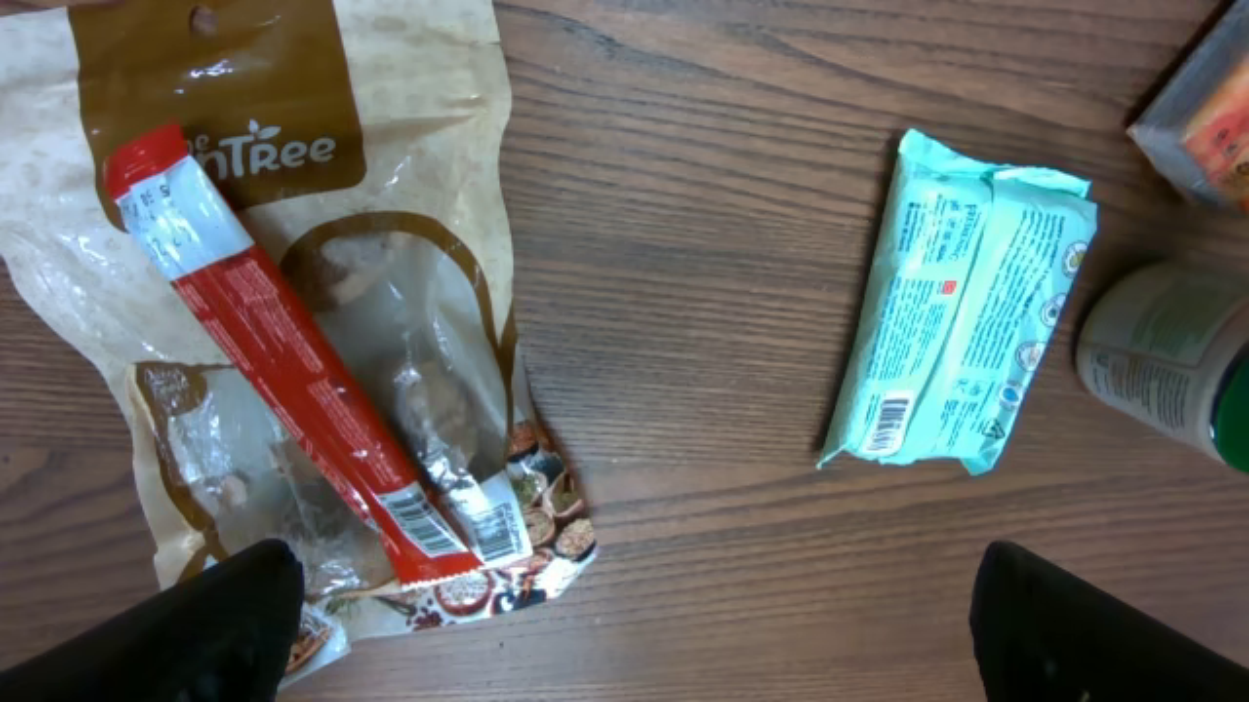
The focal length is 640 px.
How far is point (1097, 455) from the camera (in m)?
0.30
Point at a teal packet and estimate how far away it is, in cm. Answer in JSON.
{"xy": [990, 225], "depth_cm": 21.8}
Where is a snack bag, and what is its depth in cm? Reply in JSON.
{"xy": [336, 98], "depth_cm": 17.8}
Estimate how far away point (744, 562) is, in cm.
28.8
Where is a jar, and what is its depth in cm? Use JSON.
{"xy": [1164, 334], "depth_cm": 22.6}
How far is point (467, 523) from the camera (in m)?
0.22
